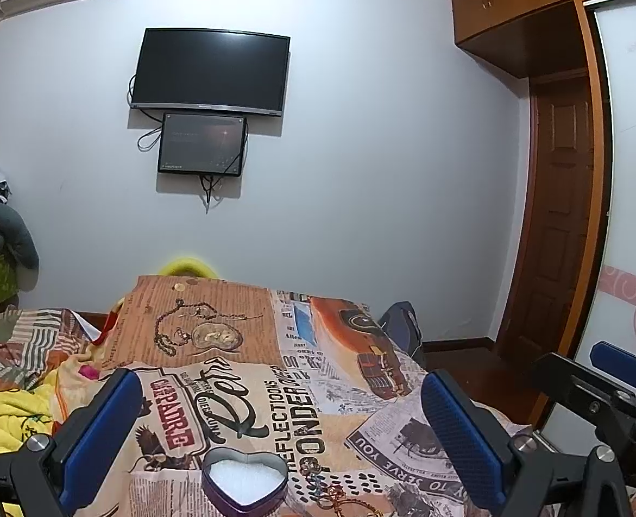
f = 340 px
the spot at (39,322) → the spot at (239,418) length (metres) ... 0.93
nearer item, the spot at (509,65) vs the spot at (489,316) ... spot at (509,65)
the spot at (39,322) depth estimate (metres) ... 0.84
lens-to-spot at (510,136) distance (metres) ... 2.00
